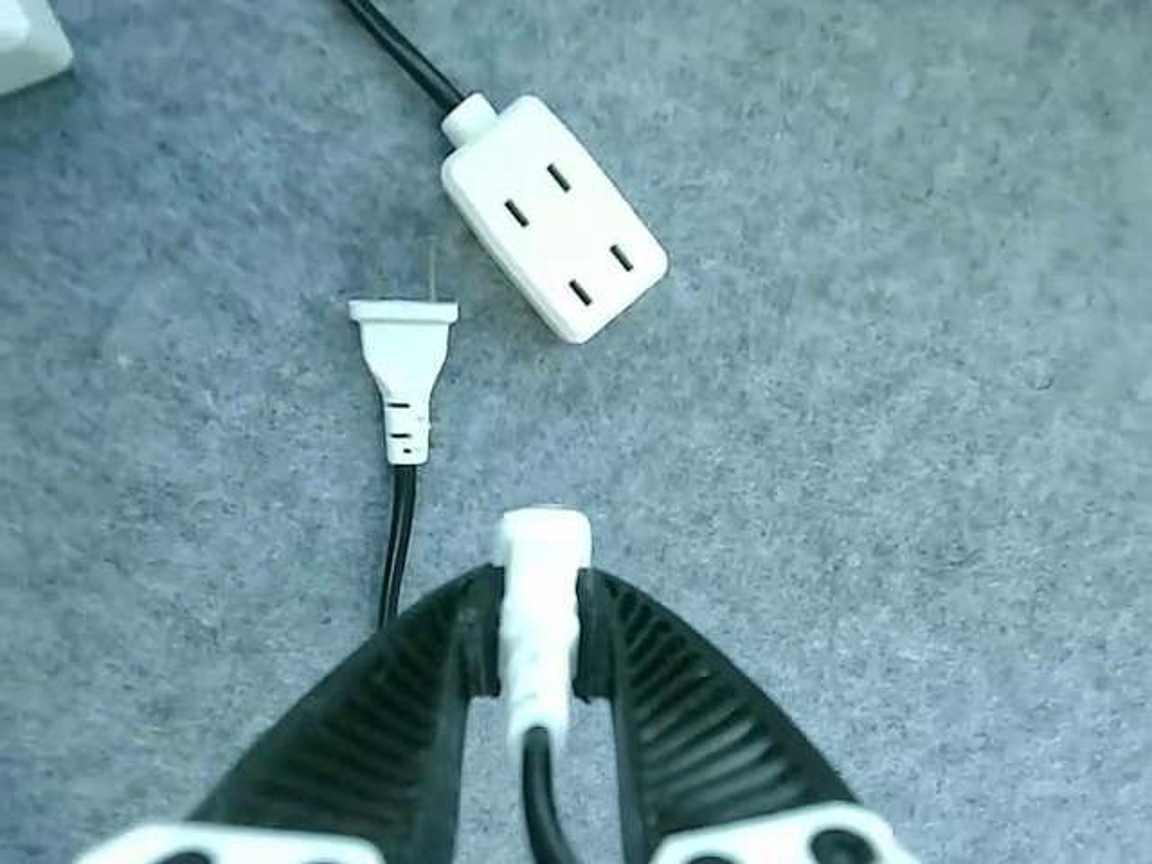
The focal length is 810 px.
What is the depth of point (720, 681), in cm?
10.0
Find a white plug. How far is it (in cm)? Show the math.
Pixel: (540, 551)
Opposite edges: (499, 632), (578, 632)
Span in pixels = 578 - 499 = 79 px
Physical span ≈ 1.1 cm
Depth = focal length × physical span / span in pixels = 810 × 1.1 / 79 = 11.3 cm
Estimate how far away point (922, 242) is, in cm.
22.0
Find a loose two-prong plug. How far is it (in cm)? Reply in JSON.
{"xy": [404, 362], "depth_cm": 18.8}
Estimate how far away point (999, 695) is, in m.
0.252
